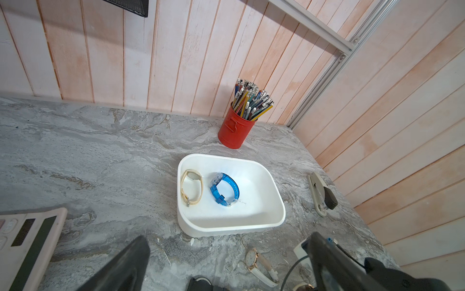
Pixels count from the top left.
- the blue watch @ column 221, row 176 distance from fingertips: 30.2 cm.
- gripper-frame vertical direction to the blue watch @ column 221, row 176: Down.
